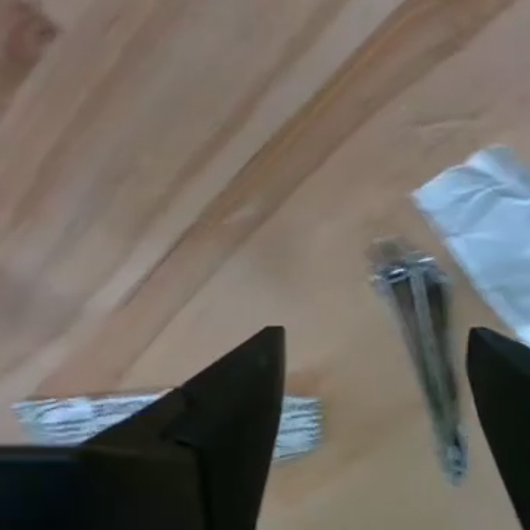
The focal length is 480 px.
Tell me the distance between the camera and the small silvery nail clipper. (in cm)
12.2 cm

Find the left/right offset of the small silvery nail clipper relative to the tips of the gripper. (in cm)
Right by 1.0 cm

In the gripper's camera frame: up or down to point at the small silvery nail clipper?
Up

